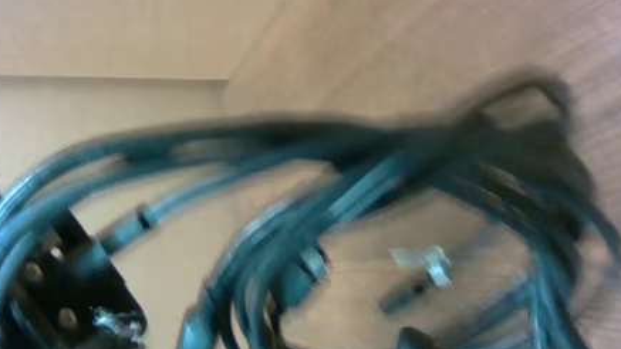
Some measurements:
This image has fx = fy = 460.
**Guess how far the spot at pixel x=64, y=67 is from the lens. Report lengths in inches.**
29.5in.

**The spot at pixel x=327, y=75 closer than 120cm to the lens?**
Yes.

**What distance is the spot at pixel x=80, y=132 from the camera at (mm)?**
840mm.

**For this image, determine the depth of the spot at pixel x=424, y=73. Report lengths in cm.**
42.3cm.

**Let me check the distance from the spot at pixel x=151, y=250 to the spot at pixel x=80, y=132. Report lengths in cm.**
26.3cm.

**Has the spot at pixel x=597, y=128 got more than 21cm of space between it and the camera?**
Yes.

